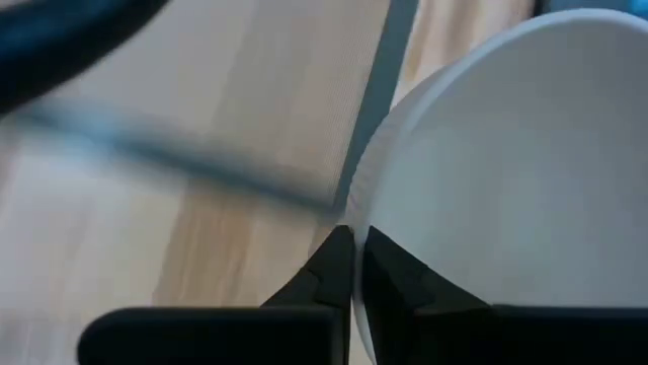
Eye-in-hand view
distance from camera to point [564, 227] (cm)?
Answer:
15.1 centimeters.
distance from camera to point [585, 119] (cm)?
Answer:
13.6 centimeters.
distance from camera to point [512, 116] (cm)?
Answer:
13.3 centimeters.
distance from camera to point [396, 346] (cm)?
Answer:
6.7 centimeters.
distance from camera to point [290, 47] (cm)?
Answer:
23.9 centimeters.
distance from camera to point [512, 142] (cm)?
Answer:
13.9 centimeters.
